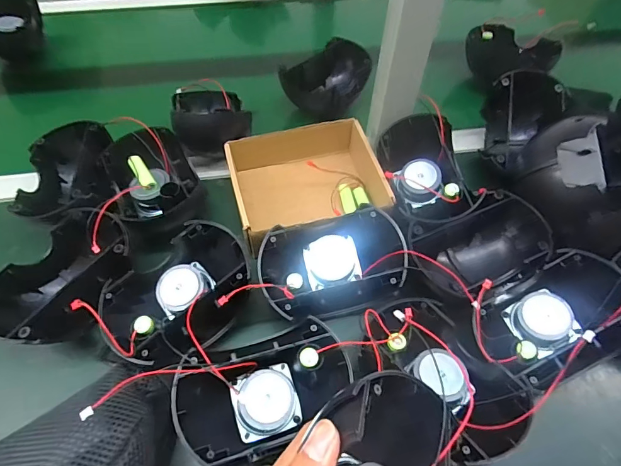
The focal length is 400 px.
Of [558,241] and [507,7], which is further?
[507,7]

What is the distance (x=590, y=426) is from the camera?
13.94 inches

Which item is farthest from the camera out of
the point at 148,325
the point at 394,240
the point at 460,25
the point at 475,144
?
the point at 460,25

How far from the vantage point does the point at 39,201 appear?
0.449 meters

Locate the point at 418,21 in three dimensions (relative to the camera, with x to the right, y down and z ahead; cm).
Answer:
(10.4, -20.3, 38.3)

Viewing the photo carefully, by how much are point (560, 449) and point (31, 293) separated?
1.654ft

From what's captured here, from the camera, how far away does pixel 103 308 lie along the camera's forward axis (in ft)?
1.123

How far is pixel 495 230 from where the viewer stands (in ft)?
1.442

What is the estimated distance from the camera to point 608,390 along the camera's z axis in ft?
1.218

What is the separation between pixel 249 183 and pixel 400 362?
283 millimetres

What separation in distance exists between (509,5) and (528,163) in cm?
87.3

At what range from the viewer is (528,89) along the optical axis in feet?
1.750

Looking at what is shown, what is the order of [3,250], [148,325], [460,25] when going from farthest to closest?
[460,25] → [3,250] → [148,325]

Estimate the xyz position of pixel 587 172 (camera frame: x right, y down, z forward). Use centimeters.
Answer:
(28.0, -6.1, 40.2)

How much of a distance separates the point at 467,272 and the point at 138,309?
0.335m

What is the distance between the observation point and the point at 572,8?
3.284 feet

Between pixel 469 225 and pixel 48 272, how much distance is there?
0.425 meters

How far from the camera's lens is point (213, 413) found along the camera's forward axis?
1.070ft

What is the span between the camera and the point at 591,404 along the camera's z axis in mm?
363

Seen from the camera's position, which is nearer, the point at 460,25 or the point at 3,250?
the point at 3,250

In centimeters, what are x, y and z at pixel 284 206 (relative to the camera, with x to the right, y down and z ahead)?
(-3.1, -3.3, 49.0)

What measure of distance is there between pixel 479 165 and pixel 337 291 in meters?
0.262

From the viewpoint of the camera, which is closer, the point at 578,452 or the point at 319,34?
the point at 578,452
